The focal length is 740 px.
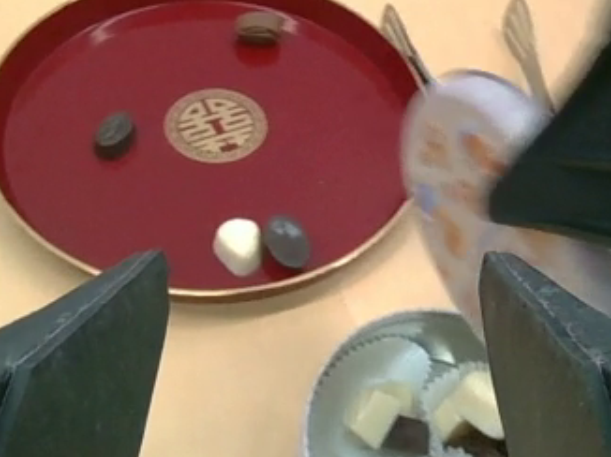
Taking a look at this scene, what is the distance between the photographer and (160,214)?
0.471 m

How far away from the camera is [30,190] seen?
47.4cm

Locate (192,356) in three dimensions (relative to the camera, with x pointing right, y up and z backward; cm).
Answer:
(-6.3, -7.2, -42.2)

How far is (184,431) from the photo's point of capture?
39.8 centimetres

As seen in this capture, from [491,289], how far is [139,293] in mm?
67

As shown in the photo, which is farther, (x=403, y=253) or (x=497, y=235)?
(x=403, y=253)

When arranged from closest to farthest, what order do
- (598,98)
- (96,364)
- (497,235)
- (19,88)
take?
(96,364) < (598,98) < (497,235) < (19,88)

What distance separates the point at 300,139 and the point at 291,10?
13.8 centimetres

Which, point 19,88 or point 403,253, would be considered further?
point 19,88

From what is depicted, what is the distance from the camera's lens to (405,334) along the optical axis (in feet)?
1.276

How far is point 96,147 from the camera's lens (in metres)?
0.487

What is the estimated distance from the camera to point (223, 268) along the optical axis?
0.452 metres

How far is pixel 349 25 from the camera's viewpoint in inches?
22.66

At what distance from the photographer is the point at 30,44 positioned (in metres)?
0.528

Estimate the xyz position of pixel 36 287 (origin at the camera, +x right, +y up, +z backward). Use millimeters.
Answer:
(-156, -34, -439)

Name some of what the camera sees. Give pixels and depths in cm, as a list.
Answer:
- red plate (64, 186): 47.8 cm

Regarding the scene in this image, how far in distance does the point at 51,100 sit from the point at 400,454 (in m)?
0.339

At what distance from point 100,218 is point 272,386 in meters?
0.153
